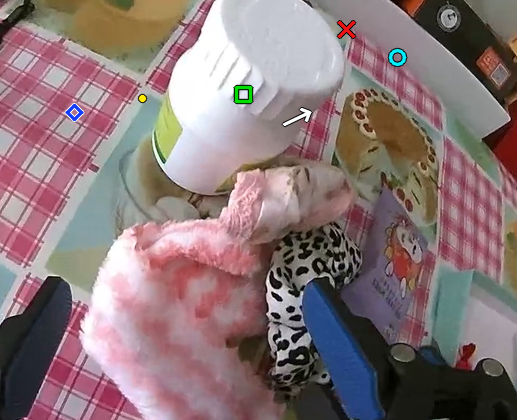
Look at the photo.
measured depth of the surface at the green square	104 millimeters.
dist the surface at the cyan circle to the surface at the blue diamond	336 millimeters.
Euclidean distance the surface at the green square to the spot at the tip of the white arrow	28 millimeters.
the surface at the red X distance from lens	288 millimeters.
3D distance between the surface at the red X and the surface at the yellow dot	210 millimeters.
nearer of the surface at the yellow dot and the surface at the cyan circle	The surface at the yellow dot.
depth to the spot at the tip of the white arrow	120 millimeters.
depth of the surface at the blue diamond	166 millimeters.
